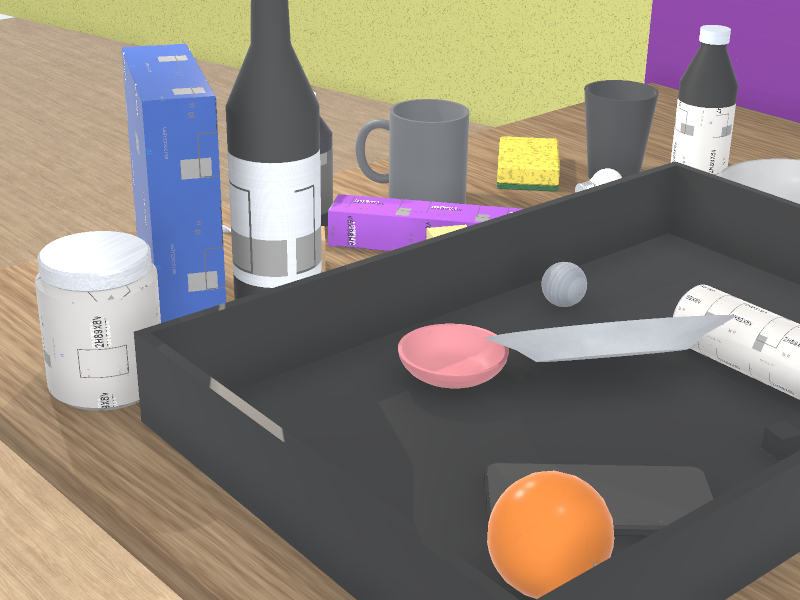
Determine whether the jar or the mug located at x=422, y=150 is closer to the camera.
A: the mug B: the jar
B: the jar
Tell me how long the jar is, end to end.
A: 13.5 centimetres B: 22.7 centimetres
A: 13.5 centimetres
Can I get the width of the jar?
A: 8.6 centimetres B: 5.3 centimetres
A: 8.6 centimetres
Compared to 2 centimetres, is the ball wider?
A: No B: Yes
B: Yes
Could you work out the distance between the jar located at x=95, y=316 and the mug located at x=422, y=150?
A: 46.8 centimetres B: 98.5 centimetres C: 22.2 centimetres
A: 46.8 centimetres
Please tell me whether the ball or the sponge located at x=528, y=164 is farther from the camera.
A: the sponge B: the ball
A: the sponge
